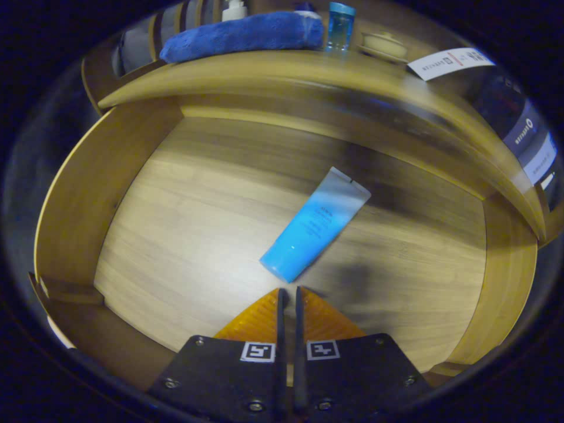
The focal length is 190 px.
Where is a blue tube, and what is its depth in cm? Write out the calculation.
Pixel: (315, 226)
Edge pixels: (296, 213), (332, 241)
Size in pixels = sqrt((332 - 296)^2 + (241 - 213)^2) = 46 px
Actual size ≈ 3.9 cm
Distance = focal length * actual size / size in pixels = 190 * 3.9 / 46 = 16.1 cm
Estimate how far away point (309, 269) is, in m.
0.165
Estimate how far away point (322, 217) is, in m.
0.151
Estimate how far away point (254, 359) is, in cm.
5.8
